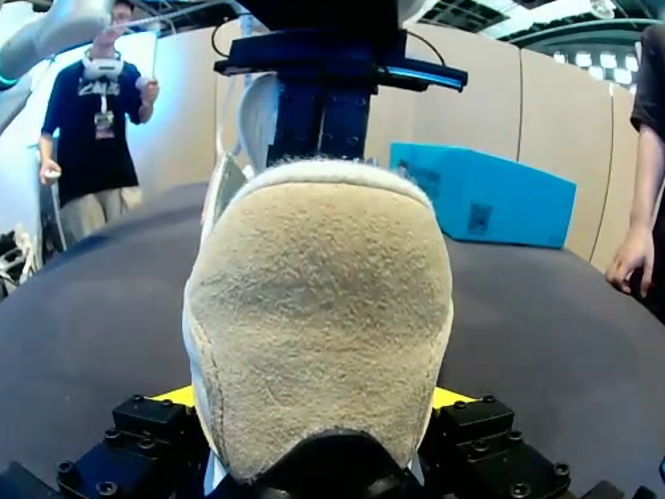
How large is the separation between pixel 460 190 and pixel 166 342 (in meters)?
0.41

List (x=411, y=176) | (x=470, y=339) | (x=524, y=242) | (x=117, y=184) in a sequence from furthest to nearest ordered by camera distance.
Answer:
1. (x=117, y=184)
2. (x=411, y=176)
3. (x=524, y=242)
4. (x=470, y=339)

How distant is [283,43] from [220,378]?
0.15 m

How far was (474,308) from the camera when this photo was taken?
230 millimetres

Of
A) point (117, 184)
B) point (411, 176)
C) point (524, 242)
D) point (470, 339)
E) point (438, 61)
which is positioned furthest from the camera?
point (438, 61)

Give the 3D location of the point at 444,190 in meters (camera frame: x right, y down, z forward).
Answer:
(0.185, -0.100, 0.431)

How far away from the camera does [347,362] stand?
0.06 metres

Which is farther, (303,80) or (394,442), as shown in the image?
(303,80)

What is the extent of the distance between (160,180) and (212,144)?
0.48 meters

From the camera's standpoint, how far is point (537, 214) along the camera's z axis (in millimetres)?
405

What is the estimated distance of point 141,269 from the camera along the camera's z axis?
0.863 feet

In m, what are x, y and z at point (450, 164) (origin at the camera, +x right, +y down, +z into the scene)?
(0.189, -0.140, 0.409)

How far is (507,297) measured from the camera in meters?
0.25

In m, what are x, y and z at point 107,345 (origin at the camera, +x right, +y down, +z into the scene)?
(-0.165, 0.065, 0.147)

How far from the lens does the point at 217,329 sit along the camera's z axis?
0.188 ft

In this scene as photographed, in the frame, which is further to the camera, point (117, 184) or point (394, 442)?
point (117, 184)

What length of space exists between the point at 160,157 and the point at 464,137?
2155 millimetres

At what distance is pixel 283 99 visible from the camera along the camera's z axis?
127 millimetres

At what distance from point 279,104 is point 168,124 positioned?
2062 millimetres

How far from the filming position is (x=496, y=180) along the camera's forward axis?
1.219ft

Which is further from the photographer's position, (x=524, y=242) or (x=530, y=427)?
(x=524, y=242)

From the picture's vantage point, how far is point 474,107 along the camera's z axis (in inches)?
62.30

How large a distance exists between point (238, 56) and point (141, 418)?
163 millimetres
